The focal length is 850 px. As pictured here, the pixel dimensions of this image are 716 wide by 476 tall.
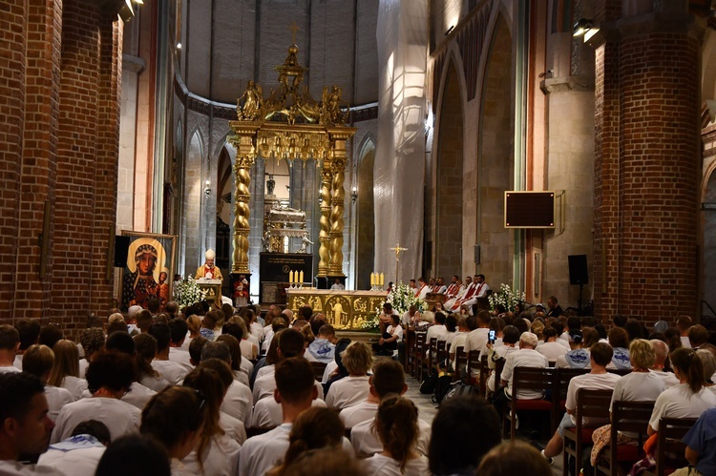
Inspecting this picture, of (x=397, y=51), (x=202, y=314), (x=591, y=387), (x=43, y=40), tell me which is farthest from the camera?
(x=397, y=51)

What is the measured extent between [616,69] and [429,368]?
6.37 meters

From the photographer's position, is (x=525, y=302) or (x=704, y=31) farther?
(x=525, y=302)

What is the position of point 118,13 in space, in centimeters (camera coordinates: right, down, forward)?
(-378, -355, 1351)

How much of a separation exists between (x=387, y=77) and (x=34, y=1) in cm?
2148

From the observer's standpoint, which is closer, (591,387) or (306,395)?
(306,395)

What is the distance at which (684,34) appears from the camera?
15062mm

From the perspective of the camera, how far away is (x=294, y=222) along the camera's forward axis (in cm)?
3306

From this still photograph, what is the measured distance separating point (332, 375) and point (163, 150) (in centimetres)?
1514

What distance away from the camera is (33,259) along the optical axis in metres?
9.82

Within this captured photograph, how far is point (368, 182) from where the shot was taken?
3741cm

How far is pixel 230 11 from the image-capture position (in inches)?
1460

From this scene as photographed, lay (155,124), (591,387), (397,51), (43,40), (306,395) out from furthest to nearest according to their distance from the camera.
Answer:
1. (397,51)
2. (155,124)
3. (43,40)
4. (591,387)
5. (306,395)

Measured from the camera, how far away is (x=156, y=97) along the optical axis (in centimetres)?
2056

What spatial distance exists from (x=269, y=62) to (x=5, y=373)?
35.5m

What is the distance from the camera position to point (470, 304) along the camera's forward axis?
864 inches

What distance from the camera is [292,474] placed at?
80.2 inches

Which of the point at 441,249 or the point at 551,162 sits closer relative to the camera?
the point at 551,162

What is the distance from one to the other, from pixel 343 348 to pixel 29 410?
4970mm

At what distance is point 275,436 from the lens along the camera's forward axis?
4238mm

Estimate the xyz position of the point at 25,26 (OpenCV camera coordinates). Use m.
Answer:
(-3.70, -2.36, 9.51)

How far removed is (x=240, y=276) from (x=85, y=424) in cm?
2226

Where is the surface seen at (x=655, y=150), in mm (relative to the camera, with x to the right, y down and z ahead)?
(5209, -1539, 14969)
